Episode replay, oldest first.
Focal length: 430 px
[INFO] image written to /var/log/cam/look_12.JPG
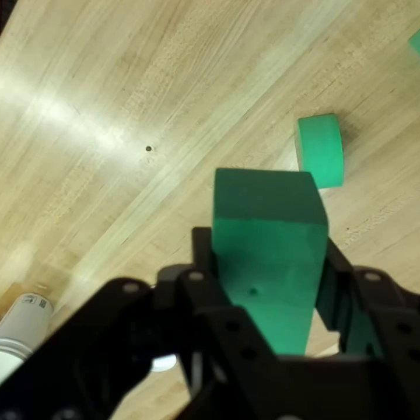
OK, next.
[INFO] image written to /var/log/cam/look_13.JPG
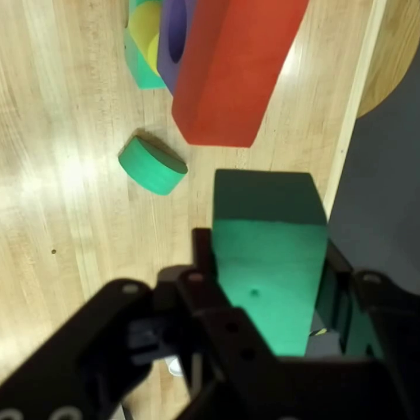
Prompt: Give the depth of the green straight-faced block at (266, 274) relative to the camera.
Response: Roughly 5.9 in

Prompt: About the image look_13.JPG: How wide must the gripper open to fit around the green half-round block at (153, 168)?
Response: Roughly 1.9 in

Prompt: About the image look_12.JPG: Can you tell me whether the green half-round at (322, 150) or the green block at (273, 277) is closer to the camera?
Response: The green block

